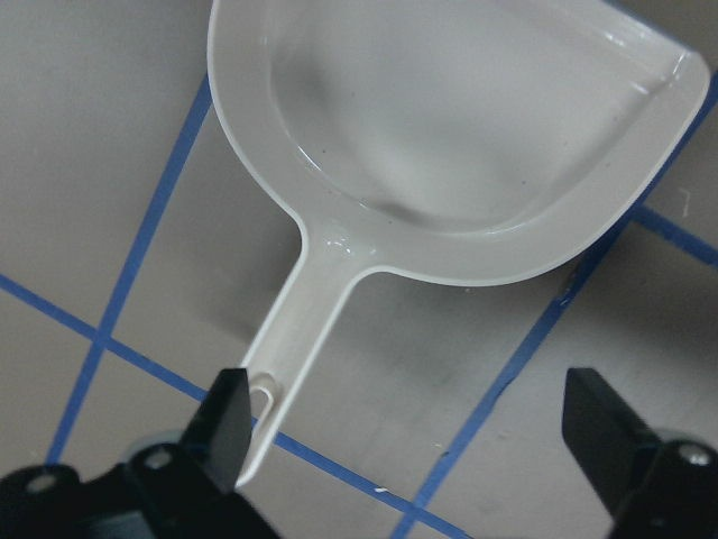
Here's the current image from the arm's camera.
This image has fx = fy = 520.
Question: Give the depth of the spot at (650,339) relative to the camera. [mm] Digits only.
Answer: 301

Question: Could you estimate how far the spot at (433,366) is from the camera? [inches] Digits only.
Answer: 12.4

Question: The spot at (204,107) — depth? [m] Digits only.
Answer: 0.308

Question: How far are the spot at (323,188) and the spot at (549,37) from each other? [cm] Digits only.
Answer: 14.3

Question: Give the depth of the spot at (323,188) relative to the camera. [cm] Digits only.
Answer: 29.2

